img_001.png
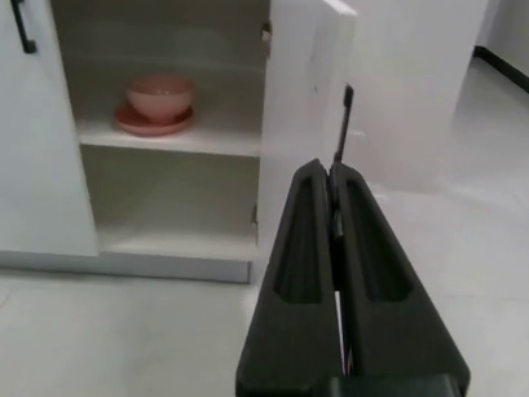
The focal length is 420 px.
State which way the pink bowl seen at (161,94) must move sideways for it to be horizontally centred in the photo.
Right.
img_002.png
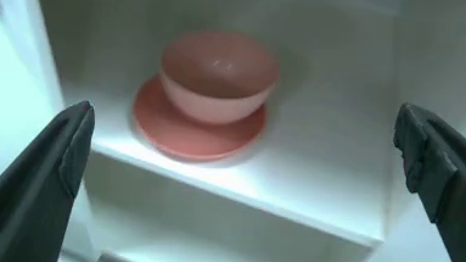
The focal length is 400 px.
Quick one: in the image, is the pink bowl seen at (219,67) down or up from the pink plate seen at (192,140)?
Up.
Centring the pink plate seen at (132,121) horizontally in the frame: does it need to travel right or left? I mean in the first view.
Right.
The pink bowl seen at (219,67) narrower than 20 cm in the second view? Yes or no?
Yes.
